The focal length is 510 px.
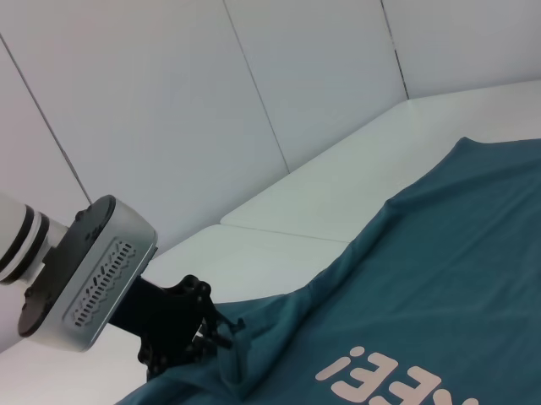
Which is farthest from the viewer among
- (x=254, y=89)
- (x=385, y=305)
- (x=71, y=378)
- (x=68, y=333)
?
(x=254, y=89)

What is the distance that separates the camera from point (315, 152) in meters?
1.106

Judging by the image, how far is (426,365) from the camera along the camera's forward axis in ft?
1.341

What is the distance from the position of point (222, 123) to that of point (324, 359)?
60.7cm

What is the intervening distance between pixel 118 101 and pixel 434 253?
1.891 ft

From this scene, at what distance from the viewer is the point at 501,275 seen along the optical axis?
18.87 inches

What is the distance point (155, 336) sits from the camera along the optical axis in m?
0.427

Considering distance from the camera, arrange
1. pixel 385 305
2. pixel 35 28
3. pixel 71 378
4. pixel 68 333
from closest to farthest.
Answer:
pixel 68 333 → pixel 385 305 → pixel 71 378 → pixel 35 28

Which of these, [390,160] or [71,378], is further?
[390,160]

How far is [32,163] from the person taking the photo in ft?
2.633

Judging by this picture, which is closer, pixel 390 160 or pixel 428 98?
pixel 390 160

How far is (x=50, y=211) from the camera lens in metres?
0.826

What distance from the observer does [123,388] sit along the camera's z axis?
55.7 centimetres

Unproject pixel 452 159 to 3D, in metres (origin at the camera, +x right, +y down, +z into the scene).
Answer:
(0.270, -0.069, 0.785)

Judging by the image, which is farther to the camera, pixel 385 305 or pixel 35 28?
pixel 35 28

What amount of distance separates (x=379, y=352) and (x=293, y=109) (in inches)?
27.49

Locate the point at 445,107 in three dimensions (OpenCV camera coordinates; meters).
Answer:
(0.349, -0.199, 1.059)

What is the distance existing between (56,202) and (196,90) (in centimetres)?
31.0

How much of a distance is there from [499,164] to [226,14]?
55.0cm

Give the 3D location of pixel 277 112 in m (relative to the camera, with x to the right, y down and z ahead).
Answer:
(0.005, -0.187, 1.038)

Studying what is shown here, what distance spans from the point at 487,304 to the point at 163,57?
676mm

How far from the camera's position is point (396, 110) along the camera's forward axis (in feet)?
3.891

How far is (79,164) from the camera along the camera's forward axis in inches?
33.18
